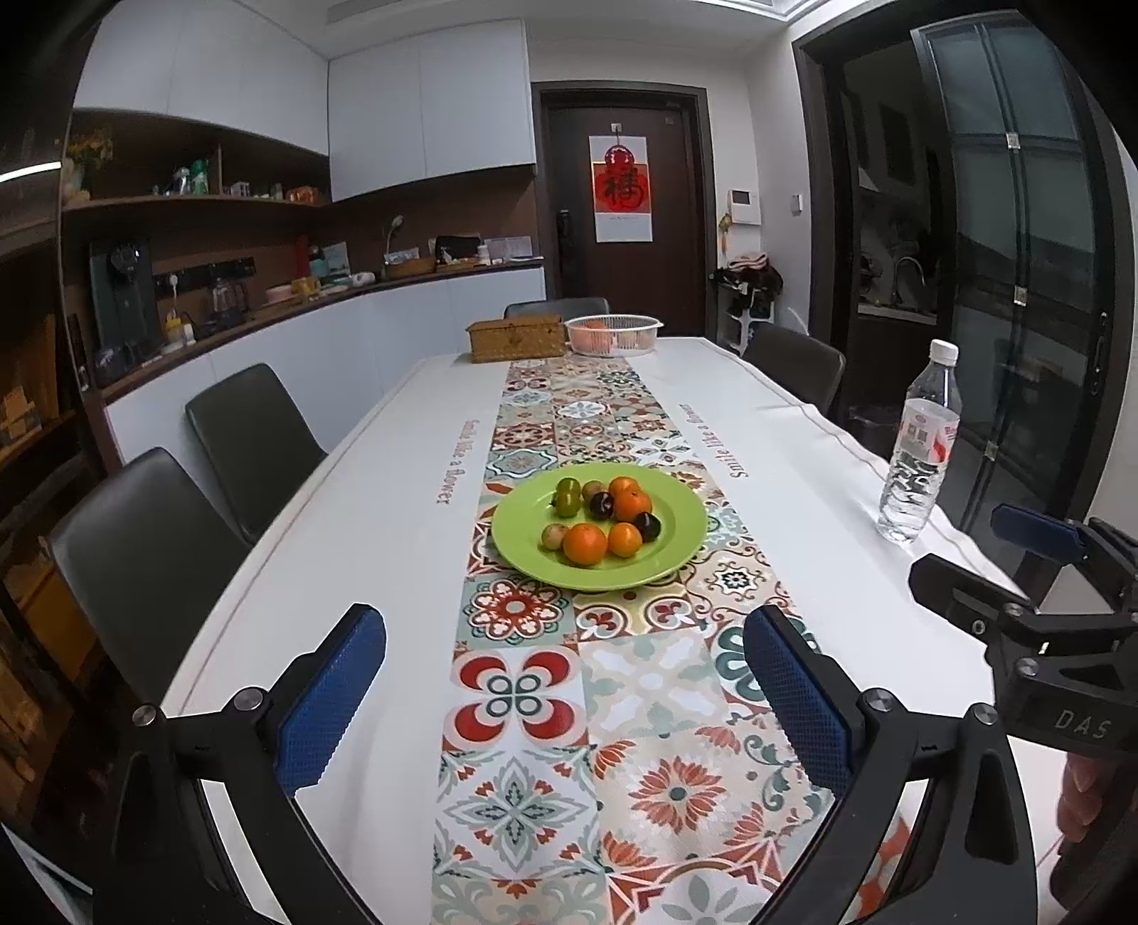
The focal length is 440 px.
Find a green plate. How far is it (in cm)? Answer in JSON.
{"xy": [676, 548], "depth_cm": 39.3}
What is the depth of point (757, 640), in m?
0.10
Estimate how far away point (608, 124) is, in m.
1.87
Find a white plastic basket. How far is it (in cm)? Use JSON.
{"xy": [614, 334], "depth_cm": 104.5}
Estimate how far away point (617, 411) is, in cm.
75.1
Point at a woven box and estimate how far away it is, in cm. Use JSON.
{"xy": [518, 341], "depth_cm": 110.9}
